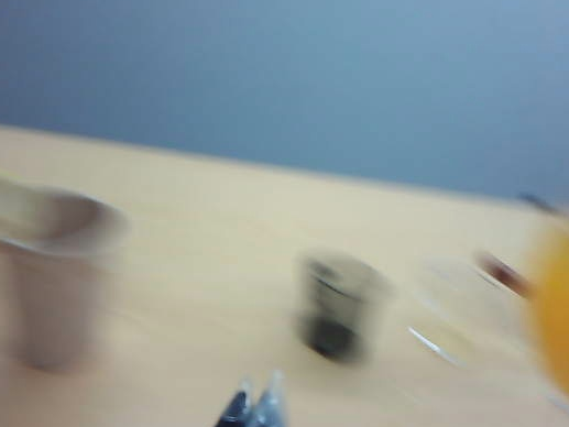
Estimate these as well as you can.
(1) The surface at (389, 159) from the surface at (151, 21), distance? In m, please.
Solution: 0.420 meters
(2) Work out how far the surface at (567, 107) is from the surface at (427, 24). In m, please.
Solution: 0.313 meters
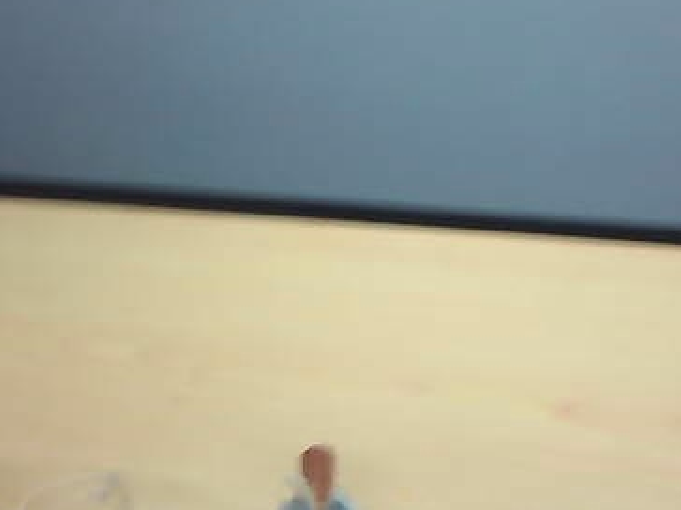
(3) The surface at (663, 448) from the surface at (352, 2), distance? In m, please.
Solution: 0.848 meters
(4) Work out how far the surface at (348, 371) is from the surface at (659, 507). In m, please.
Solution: 0.217 meters
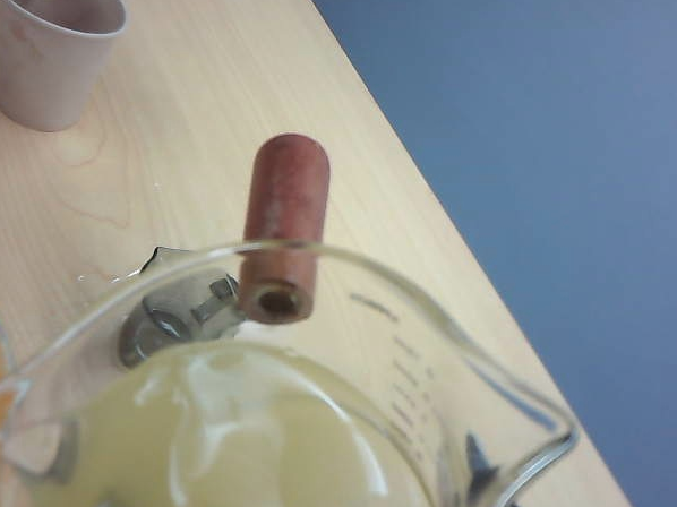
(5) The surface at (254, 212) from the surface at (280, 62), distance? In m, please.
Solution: 0.543 meters
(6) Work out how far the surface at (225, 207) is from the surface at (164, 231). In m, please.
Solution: 0.062 meters
